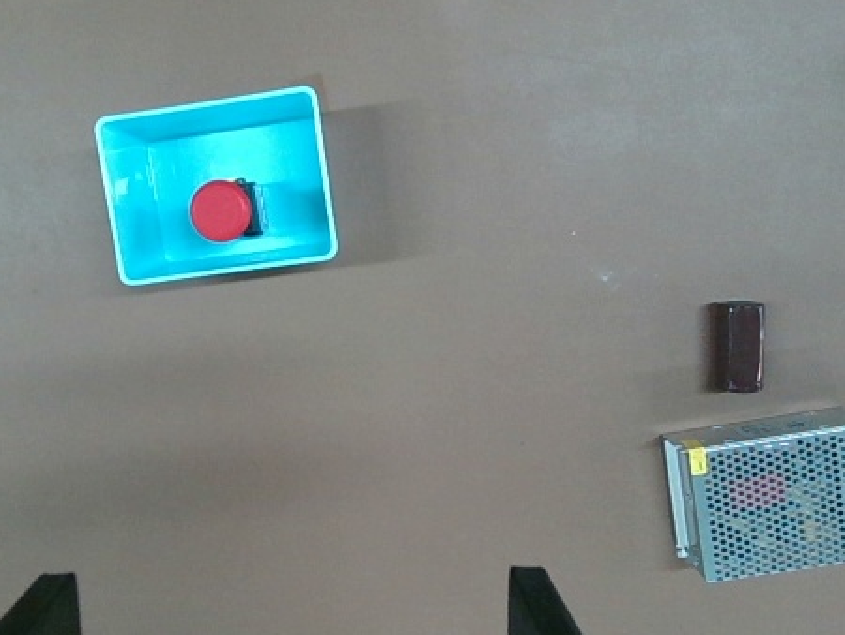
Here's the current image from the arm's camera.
For alignment with the red button @ x=222, y=211, would you move the gripper left or right?

left

to get to the light-blue bin @ x=256, y=139, which way does the gripper go and how far on each axis
(Unit: inches) Round it.

left: 2, up: 6, forward: 15

I need the approach-axis distance from the fingertips to the red button @ x=222, y=211. (Unit: inches) Round it. Digits only.

12

